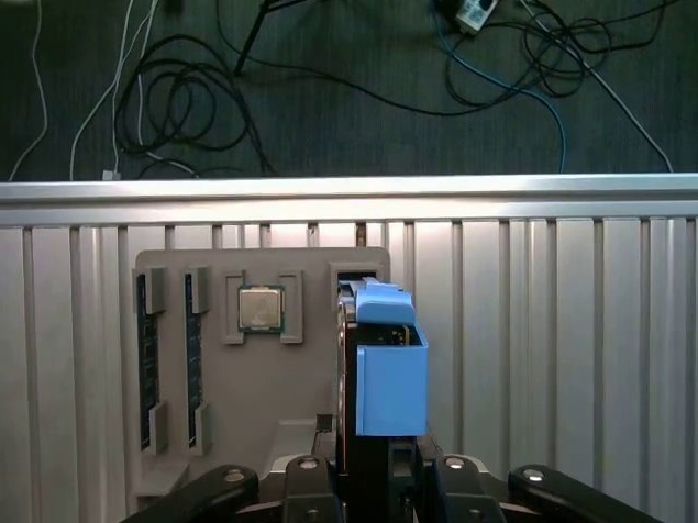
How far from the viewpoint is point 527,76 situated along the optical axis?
1207mm

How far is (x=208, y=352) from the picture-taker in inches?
13.82

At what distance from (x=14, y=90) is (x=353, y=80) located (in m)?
0.955

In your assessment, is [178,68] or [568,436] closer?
[568,436]

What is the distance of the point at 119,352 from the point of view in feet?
1.194

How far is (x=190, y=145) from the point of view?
121.0cm

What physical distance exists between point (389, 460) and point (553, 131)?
4.262 ft

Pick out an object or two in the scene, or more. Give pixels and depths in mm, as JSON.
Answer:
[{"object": "light grey plastic fixture tray", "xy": [263, 381], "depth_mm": 354}, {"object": "small square silver processor chip", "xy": [259, 310], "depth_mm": 342}, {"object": "dark floor", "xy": [361, 119], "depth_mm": 1209}, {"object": "disk", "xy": [390, 376], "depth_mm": 113}, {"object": "ribbed aluminium table", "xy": [547, 381], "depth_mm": 365}]

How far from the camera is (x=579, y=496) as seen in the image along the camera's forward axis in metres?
0.096

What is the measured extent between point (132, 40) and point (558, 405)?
1374 millimetres

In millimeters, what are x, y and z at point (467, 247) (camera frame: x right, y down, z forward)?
(99, -11, 364)

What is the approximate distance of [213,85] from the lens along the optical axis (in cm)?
120.8

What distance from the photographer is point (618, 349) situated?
36.5cm

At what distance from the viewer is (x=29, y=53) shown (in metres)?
1.218

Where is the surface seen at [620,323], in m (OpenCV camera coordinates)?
(0.231, 0.053, 0.365)

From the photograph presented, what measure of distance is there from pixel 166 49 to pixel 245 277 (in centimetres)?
113.7

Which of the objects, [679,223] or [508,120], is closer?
[679,223]

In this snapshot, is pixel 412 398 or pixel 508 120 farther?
pixel 508 120
